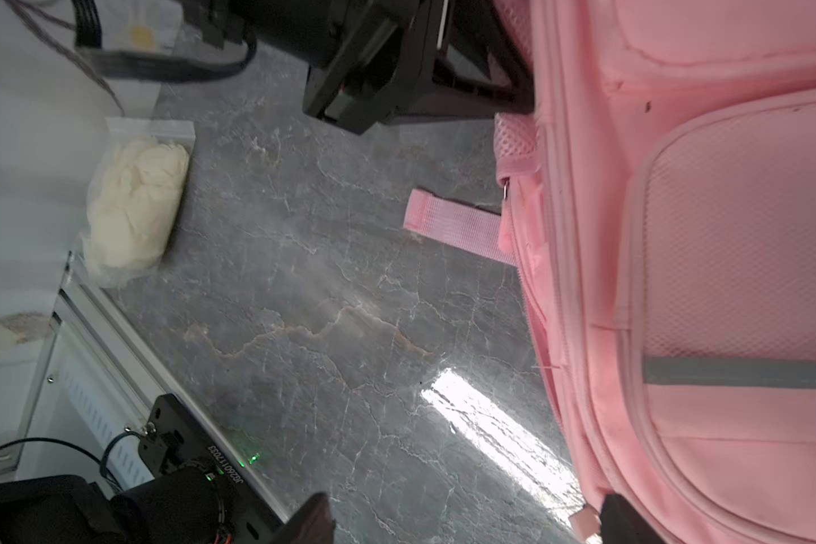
Prompt: In the wrist view, how should the gripper be shifted to sit in line with the pink backpack at (745, 232)? Answer in a sentence.
Response: Correction is 4.0 in right and 1.9 in up.

Prompt: how much do we shift the wrist sideways to center the fingers on the pink strap at (451, 222)
Answer in a sentence.
Response: I'd say 0.2 in left.

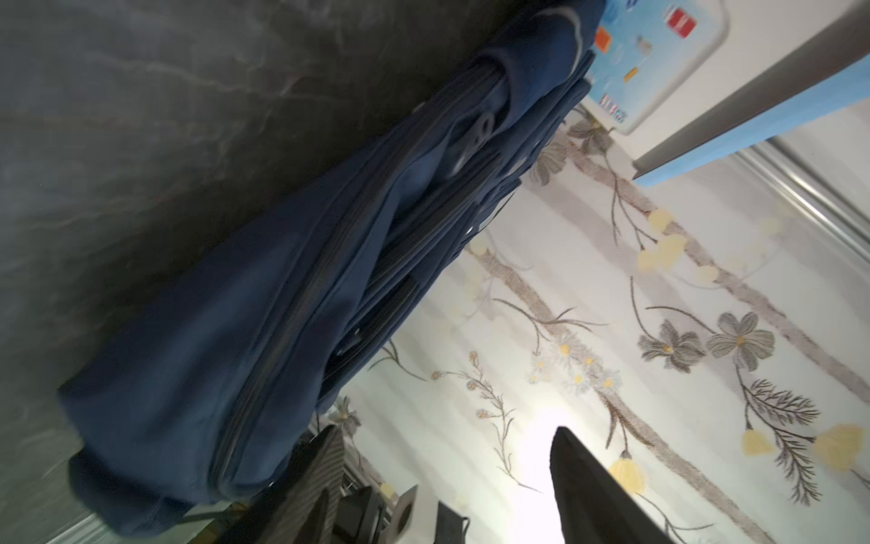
Prompt: In the wrist view, how should the gripper be shifted to sit in line with the navy-blue fabric backpack at (191, 403)? Answer in a sentence.
Response: Correction is 3.4 in left and 0.1 in up.

Prompt: how much do we shift the wrist sideways to center the fingers on the zipper teeth at (261, 371)
Answer in a sentence.
Response: I'd say 2.5 in left.

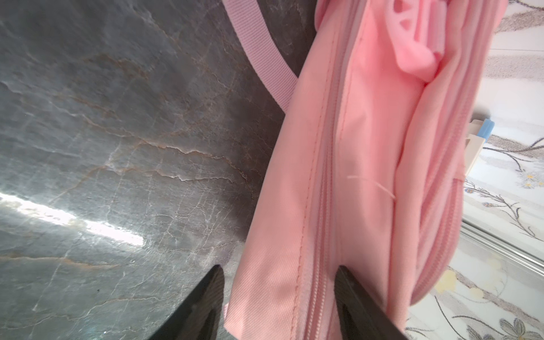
Prompt: In the wrist view, how should the gripper be shifted to sit in line with the strap at (278, 78)? Answer in a sentence.
Response: Correction is 0.1 in right and 3.1 in up.

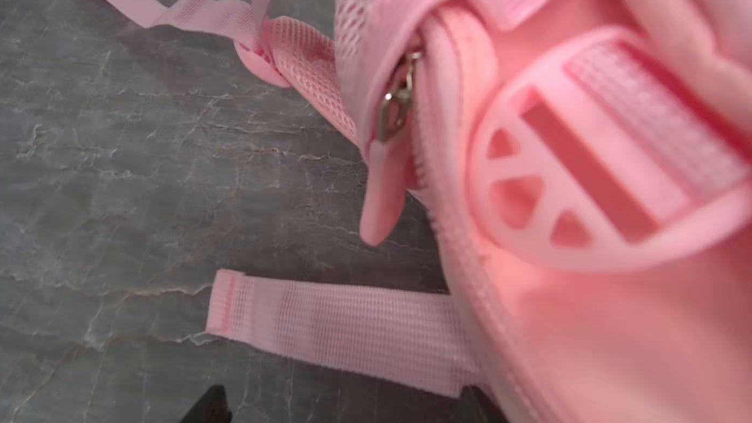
Prompt: In the wrist view, how should the gripper be shifted to sit in line with the pink backpack at (586, 65)? Answer in a sentence.
Response: Correction is 2.0 in right and 3.1 in up.

